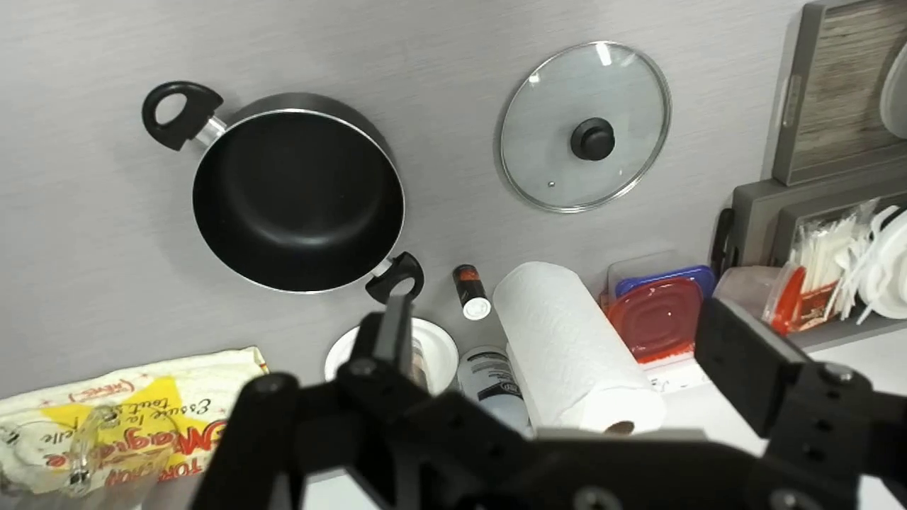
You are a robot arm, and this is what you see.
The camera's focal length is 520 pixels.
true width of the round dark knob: 5.7 cm
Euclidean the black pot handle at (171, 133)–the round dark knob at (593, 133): 50.0 cm
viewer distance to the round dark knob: 68.8 cm
